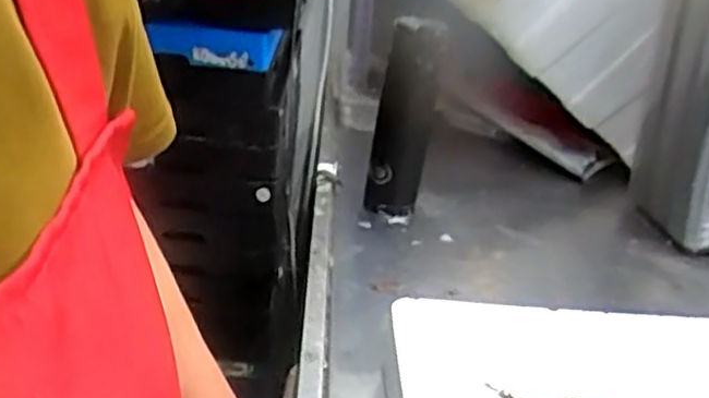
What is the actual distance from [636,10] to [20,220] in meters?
0.929

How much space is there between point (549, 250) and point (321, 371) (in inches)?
18.34

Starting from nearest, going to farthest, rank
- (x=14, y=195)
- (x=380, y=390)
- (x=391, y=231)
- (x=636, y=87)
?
(x=14, y=195)
(x=380, y=390)
(x=391, y=231)
(x=636, y=87)

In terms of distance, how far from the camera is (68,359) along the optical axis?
0.193 m

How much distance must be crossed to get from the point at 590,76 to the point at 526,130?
0.950 ft

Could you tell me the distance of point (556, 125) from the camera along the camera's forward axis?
1.343 metres

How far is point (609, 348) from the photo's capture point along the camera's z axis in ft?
2.405

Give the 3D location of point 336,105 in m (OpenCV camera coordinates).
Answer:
(-0.030, -0.157, 1.252)

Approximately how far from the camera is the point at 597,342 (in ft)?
2.406

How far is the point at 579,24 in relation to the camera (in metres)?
1.023

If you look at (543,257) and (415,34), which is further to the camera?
(543,257)

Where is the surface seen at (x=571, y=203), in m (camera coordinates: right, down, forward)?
(0.331, 0.007, 1.146)

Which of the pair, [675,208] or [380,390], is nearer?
[380,390]

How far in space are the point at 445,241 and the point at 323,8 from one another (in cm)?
45.1

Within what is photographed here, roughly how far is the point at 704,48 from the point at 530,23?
0.847ft

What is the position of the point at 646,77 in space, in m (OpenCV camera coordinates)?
(0.389, -0.161, 0.999)

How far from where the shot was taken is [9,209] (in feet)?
0.627

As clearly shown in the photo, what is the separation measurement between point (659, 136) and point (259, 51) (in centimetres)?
55.9

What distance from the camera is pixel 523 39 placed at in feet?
3.562

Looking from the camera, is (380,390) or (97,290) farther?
(380,390)

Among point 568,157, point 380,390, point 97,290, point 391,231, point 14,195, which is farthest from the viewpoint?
point 568,157

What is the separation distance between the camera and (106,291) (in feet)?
0.718

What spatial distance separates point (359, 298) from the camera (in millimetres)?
755
